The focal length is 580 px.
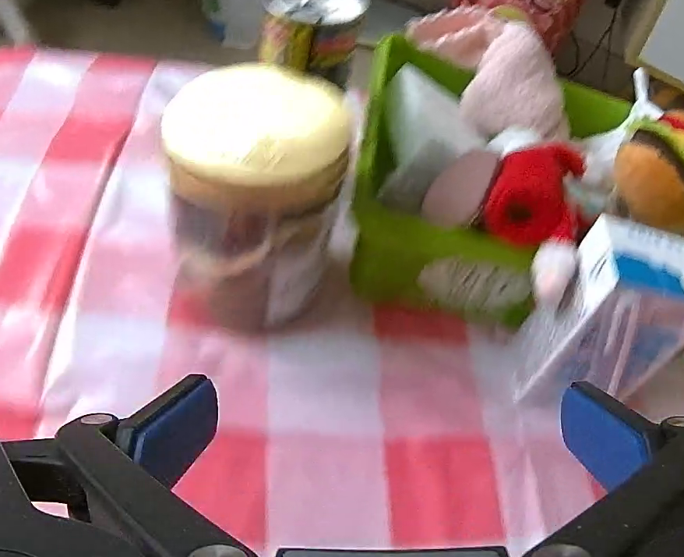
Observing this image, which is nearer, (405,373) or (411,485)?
(411,485)

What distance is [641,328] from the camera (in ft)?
0.80

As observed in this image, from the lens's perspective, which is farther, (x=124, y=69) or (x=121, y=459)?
(x=124, y=69)

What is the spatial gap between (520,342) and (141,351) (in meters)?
0.20

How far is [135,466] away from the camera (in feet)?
0.28

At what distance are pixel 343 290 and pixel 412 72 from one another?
6.63 inches

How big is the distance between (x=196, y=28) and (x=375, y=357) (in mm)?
1007

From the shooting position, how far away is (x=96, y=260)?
31.2cm

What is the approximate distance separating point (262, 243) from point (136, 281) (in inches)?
3.96

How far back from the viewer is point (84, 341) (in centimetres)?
28.0

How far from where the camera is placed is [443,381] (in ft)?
0.99

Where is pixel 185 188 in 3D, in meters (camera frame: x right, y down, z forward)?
(-0.065, -0.037, 0.233)

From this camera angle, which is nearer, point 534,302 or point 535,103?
point 534,302

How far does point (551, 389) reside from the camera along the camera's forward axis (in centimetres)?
28.7

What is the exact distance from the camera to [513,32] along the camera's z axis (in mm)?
367

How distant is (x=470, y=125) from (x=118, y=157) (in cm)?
23.7

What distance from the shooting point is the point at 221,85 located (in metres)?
0.25

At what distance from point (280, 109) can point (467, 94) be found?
7.06 inches

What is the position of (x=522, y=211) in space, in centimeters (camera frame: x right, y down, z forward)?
(8.7, -3.2, 27.0)

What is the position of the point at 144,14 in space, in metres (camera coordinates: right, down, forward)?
(-0.428, -0.549, 1.095)

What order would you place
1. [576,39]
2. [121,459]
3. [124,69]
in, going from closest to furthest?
[121,459], [124,69], [576,39]

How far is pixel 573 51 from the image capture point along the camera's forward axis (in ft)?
3.76

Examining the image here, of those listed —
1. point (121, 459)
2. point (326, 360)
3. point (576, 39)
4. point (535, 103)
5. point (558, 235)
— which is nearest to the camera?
point (121, 459)
